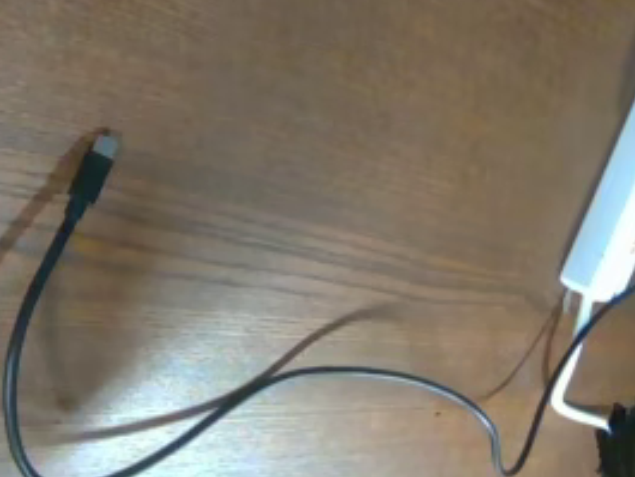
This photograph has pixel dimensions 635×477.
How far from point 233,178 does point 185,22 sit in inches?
2.88

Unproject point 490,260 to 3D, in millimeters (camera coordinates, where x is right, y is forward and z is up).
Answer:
(105, 494, -12)

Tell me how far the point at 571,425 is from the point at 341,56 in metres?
0.459

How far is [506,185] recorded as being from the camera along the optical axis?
474mm

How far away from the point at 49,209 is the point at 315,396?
20.2 cm

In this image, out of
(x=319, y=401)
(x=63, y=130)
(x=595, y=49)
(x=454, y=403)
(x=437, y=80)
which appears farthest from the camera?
(x=454, y=403)

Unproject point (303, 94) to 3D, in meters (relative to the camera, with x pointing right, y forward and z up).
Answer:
(-0.007, 0.338, 0.063)

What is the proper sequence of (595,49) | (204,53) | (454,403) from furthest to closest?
(454,403) > (595,49) > (204,53)

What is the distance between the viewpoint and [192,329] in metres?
0.349

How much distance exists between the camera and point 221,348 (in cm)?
36.6

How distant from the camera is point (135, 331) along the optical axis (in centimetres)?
32.8

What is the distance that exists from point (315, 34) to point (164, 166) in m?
0.088

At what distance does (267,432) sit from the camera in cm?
41.4

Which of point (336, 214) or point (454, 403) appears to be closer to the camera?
point (336, 214)

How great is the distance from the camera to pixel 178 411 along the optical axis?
36.4 cm

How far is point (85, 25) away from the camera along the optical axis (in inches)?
10.17

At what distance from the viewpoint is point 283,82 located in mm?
328

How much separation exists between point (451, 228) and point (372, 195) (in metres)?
0.077

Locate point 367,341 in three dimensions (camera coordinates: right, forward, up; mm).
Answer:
(27, 441, -56)

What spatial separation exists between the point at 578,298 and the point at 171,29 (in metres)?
0.419

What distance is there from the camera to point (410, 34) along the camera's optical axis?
36.9cm

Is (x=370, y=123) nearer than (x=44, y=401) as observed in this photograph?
No

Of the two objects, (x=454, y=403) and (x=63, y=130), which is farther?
(x=454, y=403)
